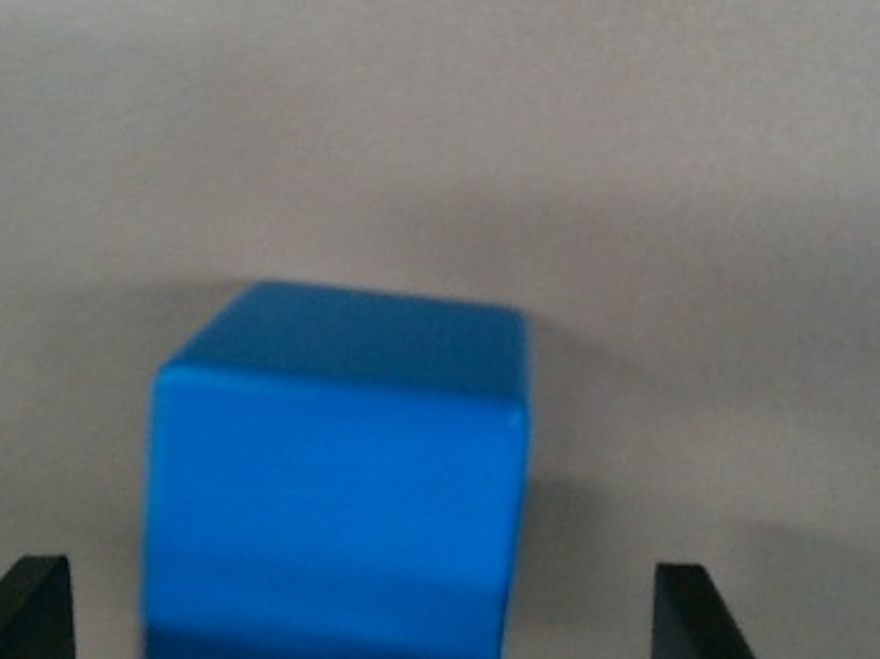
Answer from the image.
Is the separation between the blue block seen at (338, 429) and the tool tip below 3.7 inches?
1. Yes 2. No
Answer: 1.
